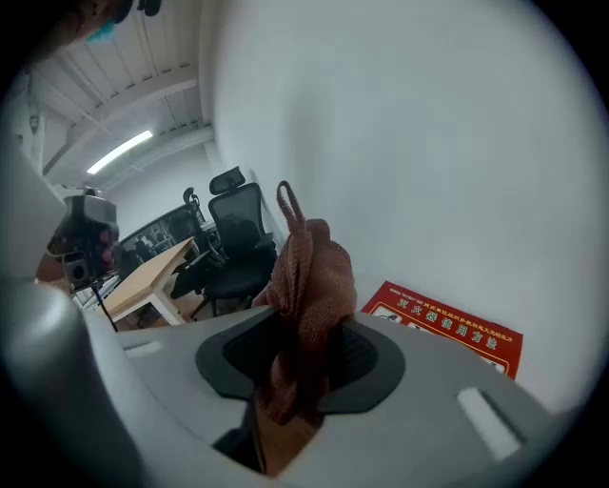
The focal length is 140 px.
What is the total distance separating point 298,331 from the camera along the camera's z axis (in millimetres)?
89

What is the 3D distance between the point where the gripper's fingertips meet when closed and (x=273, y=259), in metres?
0.818

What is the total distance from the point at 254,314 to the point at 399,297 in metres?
0.329

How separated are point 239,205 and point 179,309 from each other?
131.1cm

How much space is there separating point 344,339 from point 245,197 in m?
1.057

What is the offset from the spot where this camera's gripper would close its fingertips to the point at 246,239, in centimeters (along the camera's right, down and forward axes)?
(-41.0, -6.9, 87.8)

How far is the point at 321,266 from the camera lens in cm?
9.9

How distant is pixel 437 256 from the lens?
0.229 metres

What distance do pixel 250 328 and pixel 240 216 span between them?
3.431 feet

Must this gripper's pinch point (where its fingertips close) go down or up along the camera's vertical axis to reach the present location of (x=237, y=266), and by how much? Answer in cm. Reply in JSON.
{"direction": "down", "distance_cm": 11.2}

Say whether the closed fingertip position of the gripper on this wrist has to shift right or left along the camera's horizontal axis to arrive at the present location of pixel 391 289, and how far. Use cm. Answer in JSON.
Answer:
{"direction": "right", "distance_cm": 21.8}

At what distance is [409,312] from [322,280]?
287 mm

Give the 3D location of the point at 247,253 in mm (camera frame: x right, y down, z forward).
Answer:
(-409, 79, 983)

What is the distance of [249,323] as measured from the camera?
0.243 feet

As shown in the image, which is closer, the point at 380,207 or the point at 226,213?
the point at 380,207

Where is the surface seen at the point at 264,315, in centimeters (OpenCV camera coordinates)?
(-2.7, 4.8, 8.6)

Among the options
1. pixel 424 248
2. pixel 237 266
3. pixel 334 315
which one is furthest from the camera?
pixel 237 266

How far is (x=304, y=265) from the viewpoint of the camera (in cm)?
9.7

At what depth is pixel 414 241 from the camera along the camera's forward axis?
26.3 cm

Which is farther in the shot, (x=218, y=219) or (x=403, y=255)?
(x=218, y=219)

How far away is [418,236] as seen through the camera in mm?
253

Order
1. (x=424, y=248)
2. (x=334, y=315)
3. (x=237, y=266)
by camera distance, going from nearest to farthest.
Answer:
(x=334, y=315) → (x=424, y=248) → (x=237, y=266)

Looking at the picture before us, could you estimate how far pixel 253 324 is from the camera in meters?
0.074

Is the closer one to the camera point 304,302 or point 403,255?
point 304,302

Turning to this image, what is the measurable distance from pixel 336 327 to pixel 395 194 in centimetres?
28.8

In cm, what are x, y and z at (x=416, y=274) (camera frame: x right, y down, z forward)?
(25.7, 7.4, 28.1)

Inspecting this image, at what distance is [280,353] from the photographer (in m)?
0.097
